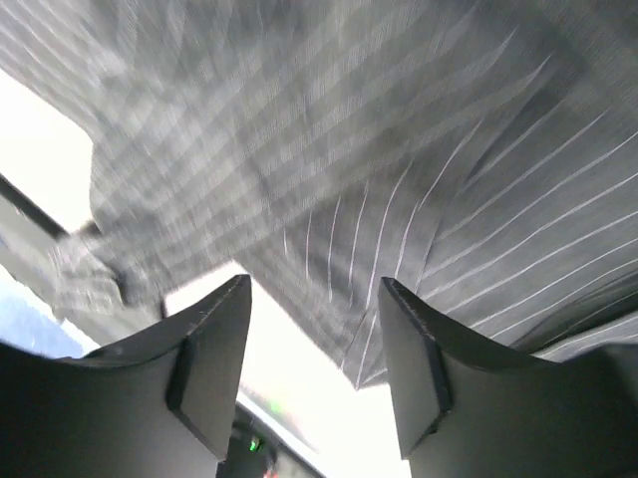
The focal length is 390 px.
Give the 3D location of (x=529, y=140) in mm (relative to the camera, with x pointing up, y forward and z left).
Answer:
(35, 138, -74)

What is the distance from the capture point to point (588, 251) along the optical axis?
0.15 metres

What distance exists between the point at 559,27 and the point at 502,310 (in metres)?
0.12

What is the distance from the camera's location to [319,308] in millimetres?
226

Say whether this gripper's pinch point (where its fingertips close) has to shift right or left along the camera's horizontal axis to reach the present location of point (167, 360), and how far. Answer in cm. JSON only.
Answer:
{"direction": "left", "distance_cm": 2.5}

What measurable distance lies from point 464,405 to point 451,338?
0.03 m

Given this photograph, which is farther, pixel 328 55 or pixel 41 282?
pixel 41 282

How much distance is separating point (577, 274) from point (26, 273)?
430 mm

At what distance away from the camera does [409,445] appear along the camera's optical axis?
0.10 meters

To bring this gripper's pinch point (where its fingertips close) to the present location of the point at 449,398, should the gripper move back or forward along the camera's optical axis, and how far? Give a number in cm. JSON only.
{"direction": "back", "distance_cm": 7.9}

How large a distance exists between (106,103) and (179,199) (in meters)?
0.06

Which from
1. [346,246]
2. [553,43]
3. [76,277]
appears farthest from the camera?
[76,277]

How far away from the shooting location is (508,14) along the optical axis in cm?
12.3

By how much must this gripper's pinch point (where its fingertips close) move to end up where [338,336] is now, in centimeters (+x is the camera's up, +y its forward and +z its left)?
(-3.9, 8.1, -1.3)

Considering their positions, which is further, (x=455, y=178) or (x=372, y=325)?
(x=372, y=325)

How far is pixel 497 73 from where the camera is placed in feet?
0.43

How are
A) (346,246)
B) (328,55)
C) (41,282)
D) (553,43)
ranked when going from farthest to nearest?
(41,282) → (346,246) → (328,55) → (553,43)

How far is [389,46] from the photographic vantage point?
0.14m

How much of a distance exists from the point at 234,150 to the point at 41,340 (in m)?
0.35

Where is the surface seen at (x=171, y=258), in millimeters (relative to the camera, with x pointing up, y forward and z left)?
(-13, 255, 97)

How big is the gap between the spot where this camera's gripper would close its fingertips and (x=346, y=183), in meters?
0.05

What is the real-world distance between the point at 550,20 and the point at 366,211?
9.5cm

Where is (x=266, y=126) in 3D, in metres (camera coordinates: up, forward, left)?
(0.050, 0.175, 0.024)

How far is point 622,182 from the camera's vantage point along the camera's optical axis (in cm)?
13.4

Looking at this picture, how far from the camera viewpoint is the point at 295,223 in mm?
199

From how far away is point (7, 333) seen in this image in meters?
0.38
